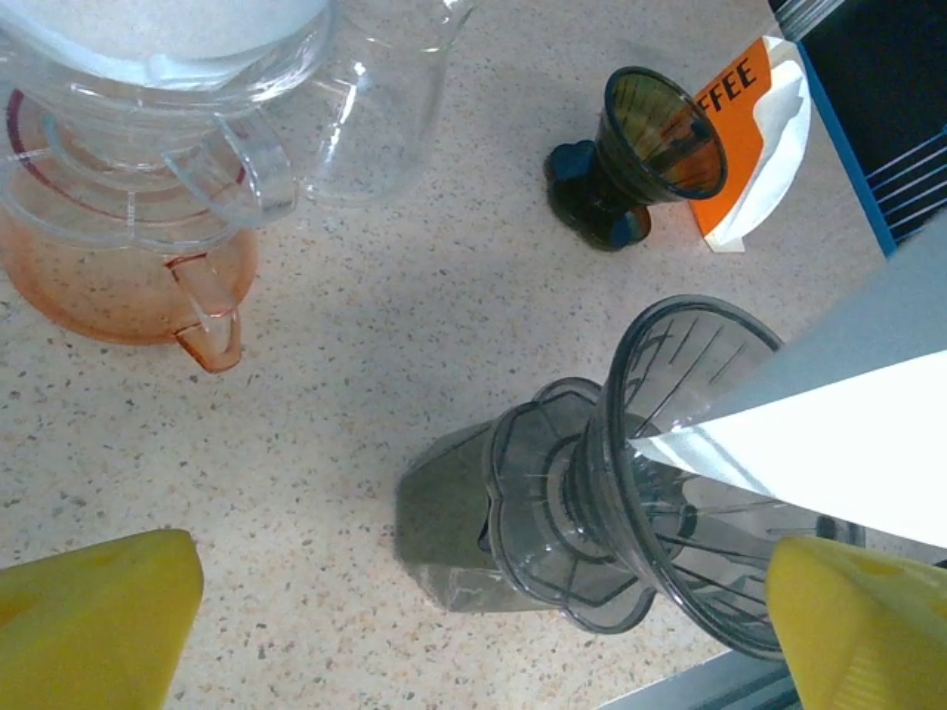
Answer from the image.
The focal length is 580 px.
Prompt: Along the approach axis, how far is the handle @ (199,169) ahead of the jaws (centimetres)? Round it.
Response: Still 12 centimetres.

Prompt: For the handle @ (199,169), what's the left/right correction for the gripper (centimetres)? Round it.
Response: Something like 9 centimetres left.

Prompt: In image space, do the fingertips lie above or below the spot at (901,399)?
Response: The fingertips appear below the spot at (901,399) in the image.

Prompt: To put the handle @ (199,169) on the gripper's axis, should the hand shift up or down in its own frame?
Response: Move the gripper up.

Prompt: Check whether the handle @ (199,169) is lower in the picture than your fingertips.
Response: No.

